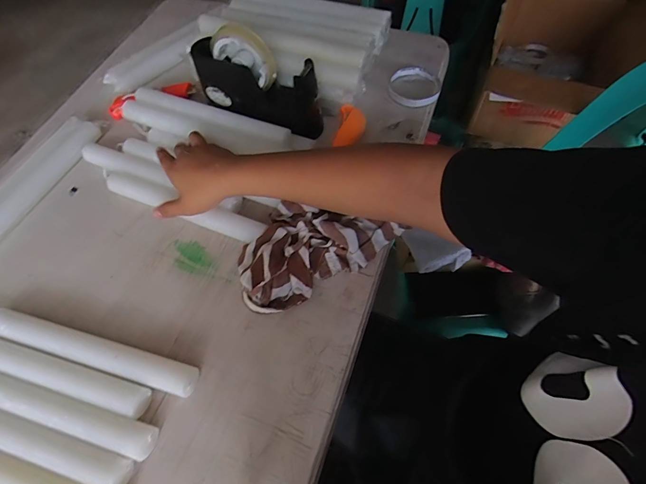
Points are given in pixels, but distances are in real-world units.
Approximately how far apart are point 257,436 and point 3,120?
7.035 feet

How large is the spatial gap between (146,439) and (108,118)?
1.528 feet

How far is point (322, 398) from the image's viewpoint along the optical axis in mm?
365

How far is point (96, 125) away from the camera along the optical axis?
542 millimetres

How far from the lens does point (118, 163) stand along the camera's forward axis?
505 millimetres

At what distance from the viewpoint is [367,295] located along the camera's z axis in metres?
0.42

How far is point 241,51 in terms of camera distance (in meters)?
0.48

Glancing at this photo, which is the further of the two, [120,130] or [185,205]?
[120,130]

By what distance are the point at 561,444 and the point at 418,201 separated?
8.44 inches

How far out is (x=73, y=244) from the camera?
0.47 m

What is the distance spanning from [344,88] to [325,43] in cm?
7.2

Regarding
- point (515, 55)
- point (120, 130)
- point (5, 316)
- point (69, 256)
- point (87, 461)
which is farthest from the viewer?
point (515, 55)

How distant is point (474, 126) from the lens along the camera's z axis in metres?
1.00

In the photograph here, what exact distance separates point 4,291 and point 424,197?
51.1 centimetres

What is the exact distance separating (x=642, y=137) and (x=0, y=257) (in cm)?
137.3

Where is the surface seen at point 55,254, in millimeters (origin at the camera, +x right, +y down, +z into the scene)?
(-341, 16, 458)

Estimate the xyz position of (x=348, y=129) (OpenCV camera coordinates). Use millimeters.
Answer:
(38, -166, 530)

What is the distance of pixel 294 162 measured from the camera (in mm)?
372

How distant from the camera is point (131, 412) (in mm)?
347

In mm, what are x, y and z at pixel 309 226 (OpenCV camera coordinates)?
(-16, -19, 428)

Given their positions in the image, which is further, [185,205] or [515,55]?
[515,55]

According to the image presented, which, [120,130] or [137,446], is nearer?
[137,446]

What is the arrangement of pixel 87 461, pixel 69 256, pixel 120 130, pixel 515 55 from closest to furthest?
pixel 87 461 < pixel 69 256 < pixel 120 130 < pixel 515 55
